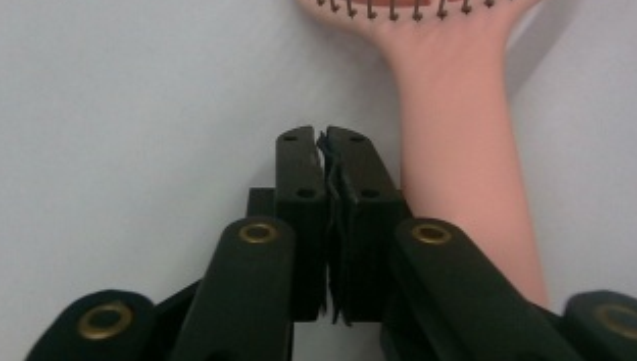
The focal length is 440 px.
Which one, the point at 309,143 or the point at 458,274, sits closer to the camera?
the point at 458,274

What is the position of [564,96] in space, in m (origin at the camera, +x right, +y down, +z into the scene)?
(0.057, -0.020, 0.107)

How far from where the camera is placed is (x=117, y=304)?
6.0 centimetres

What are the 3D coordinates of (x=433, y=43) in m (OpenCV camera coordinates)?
(0.026, -0.031, 0.101)

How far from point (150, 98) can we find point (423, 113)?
0.077 metres

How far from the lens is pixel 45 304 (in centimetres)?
11.6

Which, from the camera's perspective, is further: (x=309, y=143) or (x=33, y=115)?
(x=33, y=115)

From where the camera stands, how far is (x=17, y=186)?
0.415 ft

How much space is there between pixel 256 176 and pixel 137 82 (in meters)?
0.049

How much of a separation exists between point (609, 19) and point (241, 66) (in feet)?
0.301

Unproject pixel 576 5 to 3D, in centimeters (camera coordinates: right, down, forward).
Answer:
(6.2, -4.3, 11.1)

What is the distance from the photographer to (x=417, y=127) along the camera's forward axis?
9.7cm

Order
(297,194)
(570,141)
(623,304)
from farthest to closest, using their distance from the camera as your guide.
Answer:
1. (570,141)
2. (297,194)
3. (623,304)

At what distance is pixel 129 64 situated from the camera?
13.0 cm

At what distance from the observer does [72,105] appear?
130 millimetres

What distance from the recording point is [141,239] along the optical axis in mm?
116

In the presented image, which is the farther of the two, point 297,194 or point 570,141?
point 570,141

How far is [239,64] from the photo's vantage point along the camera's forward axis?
0.125 m

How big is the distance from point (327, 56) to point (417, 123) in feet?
0.124

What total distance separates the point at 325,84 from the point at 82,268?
82 mm

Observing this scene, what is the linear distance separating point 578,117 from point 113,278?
122mm

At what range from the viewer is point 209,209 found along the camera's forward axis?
4.52 inches

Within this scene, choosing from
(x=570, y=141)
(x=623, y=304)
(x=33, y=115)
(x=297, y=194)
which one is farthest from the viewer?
(x=33, y=115)
